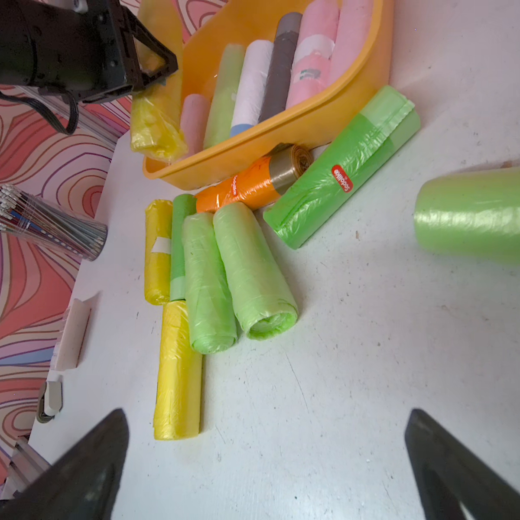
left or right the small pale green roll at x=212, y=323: Left
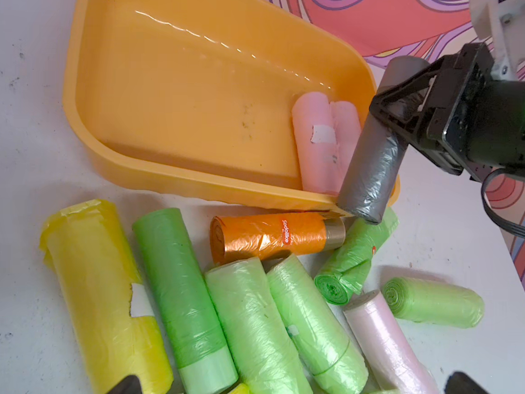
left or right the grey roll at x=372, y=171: Right
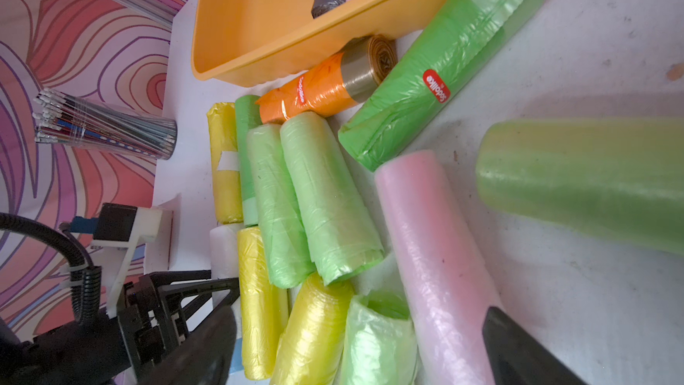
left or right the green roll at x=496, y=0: Right
